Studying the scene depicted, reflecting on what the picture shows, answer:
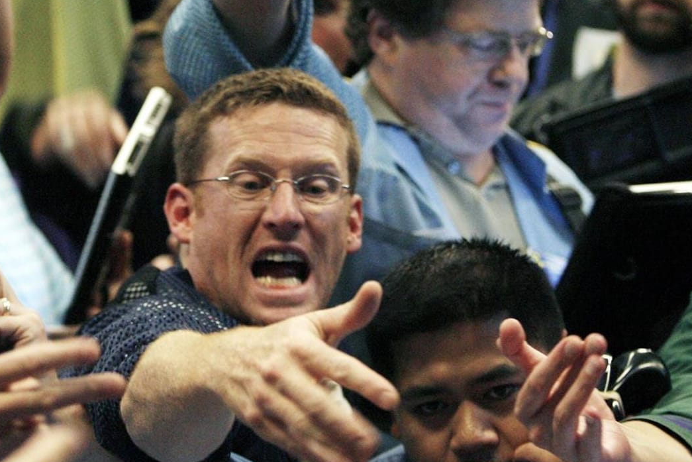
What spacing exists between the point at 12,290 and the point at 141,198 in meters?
1.78

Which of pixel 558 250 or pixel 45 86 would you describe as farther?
pixel 45 86

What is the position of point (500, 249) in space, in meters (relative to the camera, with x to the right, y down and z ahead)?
(0.30, 0.04, 6.24)

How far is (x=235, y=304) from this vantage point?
5813 millimetres

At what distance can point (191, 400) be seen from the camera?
4525 millimetres

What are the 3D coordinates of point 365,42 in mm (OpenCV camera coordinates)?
(48, -453, 7816)

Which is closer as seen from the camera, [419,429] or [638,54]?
[419,429]

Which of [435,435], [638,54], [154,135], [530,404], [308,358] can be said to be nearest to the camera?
[308,358]

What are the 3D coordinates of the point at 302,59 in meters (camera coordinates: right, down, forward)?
(-0.09, -0.35, 6.68)

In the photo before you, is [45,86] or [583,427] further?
[45,86]

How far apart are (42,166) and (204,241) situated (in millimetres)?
3146

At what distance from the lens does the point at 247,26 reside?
652 centimetres

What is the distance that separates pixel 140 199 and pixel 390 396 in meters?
3.75

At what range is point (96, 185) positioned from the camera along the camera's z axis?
8.78 metres

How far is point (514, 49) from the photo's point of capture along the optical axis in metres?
7.44

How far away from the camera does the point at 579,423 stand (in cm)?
482

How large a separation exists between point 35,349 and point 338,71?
4.57 metres

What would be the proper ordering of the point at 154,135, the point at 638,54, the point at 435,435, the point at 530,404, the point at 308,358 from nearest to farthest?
the point at 308,358 < the point at 530,404 < the point at 435,435 < the point at 154,135 < the point at 638,54

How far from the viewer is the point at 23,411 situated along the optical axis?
3.91 meters

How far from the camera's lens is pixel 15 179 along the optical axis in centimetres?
917

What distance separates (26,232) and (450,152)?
1.16 meters

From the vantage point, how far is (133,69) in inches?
356

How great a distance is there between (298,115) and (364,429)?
2369mm
